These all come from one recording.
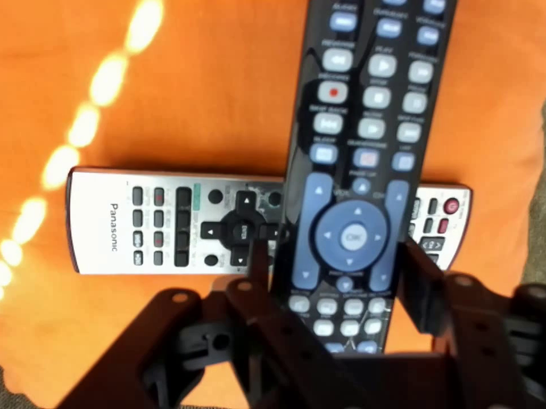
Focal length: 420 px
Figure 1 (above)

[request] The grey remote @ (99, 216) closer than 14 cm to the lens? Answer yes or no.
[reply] No.
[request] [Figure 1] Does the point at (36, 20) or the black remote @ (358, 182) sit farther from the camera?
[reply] The point at (36, 20).
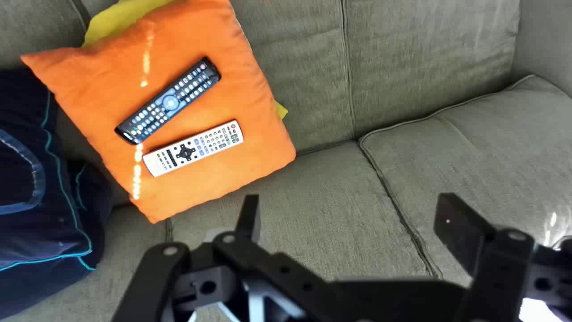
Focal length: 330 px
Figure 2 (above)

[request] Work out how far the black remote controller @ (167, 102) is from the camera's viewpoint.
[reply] 58.7 cm.
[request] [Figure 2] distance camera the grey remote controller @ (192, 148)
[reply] 64.2 cm.
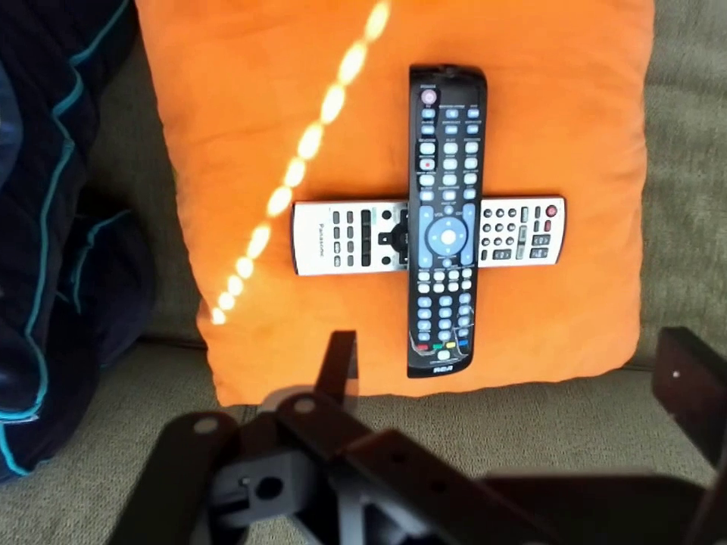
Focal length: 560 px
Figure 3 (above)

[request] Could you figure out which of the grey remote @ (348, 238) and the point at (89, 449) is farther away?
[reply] The point at (89, 449).
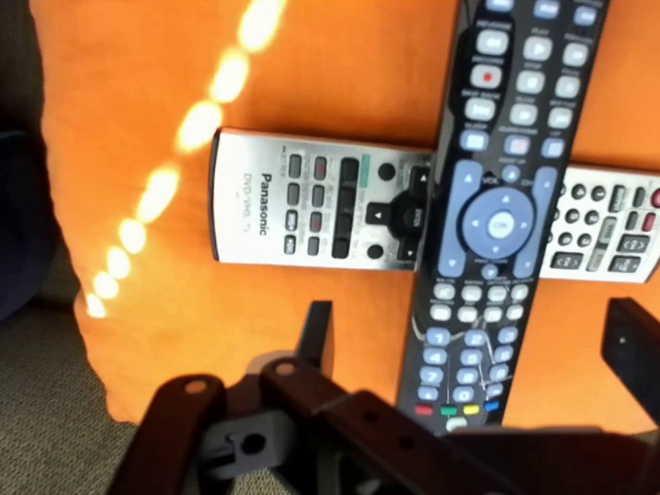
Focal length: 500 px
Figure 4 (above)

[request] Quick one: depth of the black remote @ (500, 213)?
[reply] 15.2 cm.
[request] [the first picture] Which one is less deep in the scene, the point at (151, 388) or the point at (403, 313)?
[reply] The point at (151, 388).
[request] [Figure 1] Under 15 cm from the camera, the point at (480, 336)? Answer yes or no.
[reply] Yes.
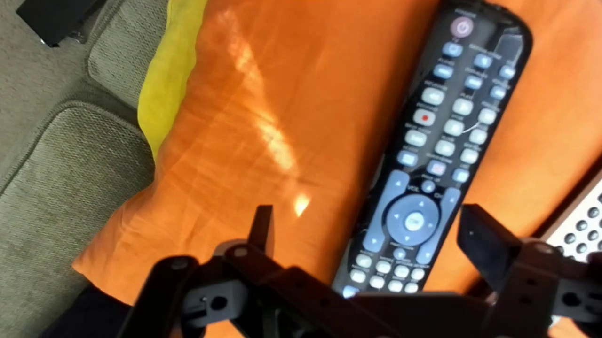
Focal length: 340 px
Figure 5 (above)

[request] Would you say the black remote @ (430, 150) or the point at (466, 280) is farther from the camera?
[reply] The point at (466, 280).
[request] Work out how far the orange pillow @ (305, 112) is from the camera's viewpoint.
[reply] 17.3 cm.
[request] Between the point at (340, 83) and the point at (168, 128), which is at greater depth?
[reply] The point at (168, 128).
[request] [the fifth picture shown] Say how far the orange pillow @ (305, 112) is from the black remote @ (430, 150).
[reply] 6.2 cm.
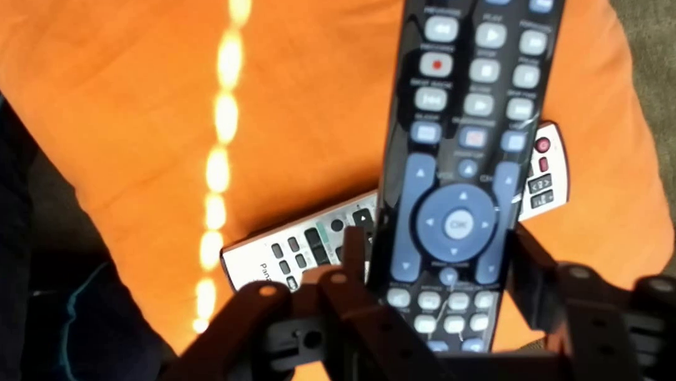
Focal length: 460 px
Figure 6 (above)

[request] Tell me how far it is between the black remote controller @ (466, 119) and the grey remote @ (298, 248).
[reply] 13.0 cm.
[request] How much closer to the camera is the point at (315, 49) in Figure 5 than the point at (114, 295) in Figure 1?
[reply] 5.6 cm.
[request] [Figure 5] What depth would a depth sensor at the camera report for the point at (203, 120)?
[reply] 18.7 cm.
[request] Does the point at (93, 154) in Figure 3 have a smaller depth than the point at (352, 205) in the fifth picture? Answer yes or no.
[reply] No.
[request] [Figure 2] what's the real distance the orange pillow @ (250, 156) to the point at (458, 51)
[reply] 69.6 cm.
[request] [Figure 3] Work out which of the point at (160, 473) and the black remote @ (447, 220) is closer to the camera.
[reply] The point at (160, 473).
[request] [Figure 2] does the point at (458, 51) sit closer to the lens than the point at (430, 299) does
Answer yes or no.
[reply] No.
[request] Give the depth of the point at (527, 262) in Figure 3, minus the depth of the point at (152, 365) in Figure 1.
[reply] 29.9 cm.
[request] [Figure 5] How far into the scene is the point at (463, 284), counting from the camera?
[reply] 20.4 cm.
